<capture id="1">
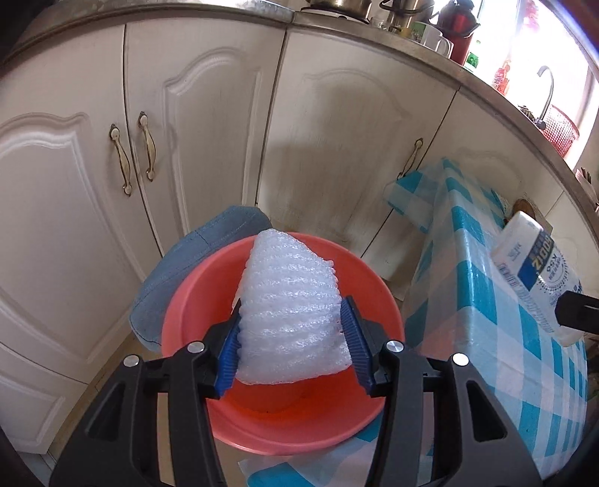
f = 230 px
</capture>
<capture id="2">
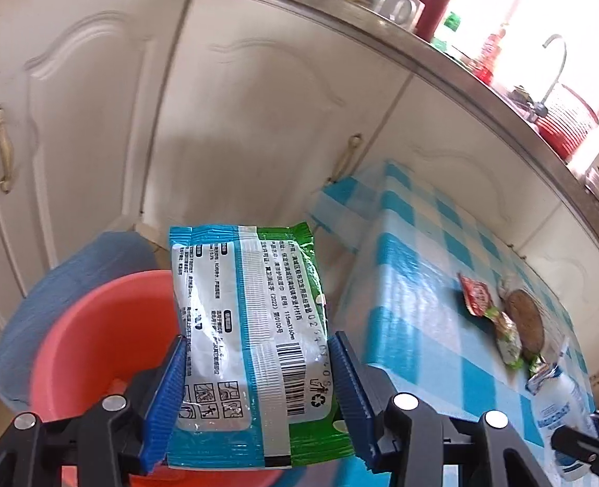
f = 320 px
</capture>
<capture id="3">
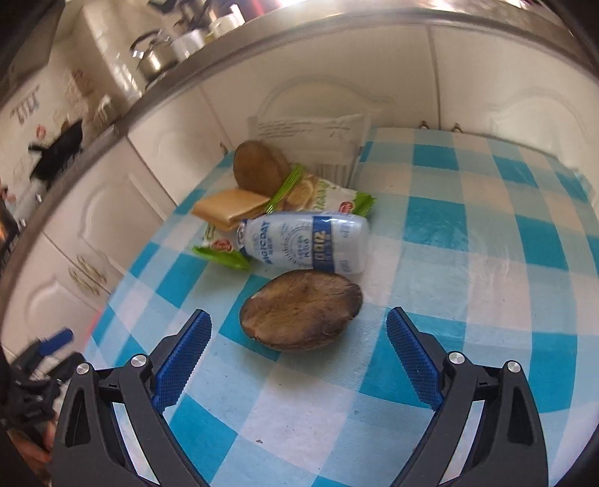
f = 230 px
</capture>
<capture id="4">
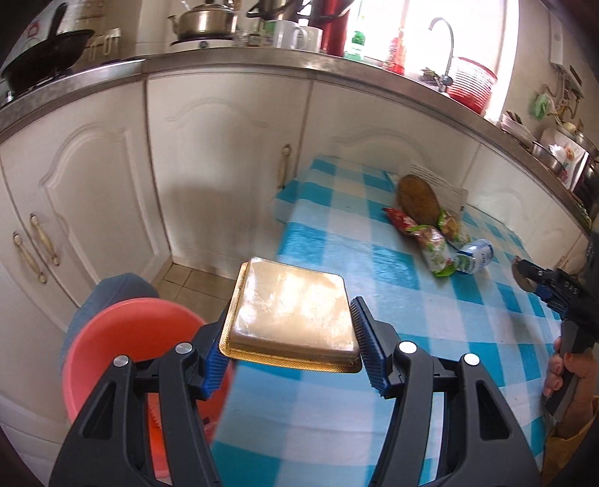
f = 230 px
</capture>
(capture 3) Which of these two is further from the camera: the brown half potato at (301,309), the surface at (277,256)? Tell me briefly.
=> The farther one is the surface at (277,256).
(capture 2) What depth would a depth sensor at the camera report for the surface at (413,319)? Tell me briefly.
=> The camera is 0.259 m from the surface at (413,319).
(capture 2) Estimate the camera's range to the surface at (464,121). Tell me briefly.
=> About 0.480 m.
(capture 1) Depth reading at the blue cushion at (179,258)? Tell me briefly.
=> 0.236 m or so.
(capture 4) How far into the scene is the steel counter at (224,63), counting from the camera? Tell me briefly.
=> The depth is 0.339 m.
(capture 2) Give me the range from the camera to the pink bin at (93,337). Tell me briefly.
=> I'd say 0.234 m.
